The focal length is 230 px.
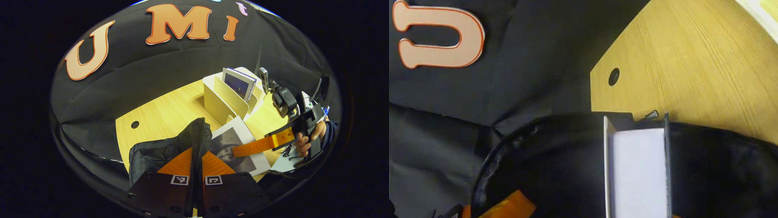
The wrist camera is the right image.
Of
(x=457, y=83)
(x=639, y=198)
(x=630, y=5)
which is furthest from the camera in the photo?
(x=457, y=83)

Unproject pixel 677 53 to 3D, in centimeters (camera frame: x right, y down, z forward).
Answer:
(17.9, -12.7, 40.2)

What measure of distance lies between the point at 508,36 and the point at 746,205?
666mm

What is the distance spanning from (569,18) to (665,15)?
0.808 feet

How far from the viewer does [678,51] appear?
0.403 m

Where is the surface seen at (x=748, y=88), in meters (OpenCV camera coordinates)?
(0.222, -0.038, 0.248)

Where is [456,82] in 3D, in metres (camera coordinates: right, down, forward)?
(-0.466, -0.116, 0.723)

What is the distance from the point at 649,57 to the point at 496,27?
40.8 cm

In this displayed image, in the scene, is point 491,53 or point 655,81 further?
point 491,53

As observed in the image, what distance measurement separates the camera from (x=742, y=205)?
0.191m

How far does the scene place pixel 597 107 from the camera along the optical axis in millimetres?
706

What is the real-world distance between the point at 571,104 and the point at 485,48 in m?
0.533

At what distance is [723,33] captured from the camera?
0.988 ft

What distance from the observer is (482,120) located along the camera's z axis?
1.026 meters

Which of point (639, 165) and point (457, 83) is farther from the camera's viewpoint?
point (457, 83)

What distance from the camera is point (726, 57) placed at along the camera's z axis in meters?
0.291

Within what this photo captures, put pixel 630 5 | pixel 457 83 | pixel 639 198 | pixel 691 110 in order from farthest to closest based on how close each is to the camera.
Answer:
pixel 457 83
pixel 630 5
pixel 691 110
pixel 639 198

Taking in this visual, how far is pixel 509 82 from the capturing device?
31.24 inches

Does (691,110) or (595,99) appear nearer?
(691,110)

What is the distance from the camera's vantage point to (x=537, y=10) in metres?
0.514

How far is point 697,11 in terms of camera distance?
36.4 cm

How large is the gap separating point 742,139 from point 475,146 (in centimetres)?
101.2

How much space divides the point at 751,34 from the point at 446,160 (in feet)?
3.574
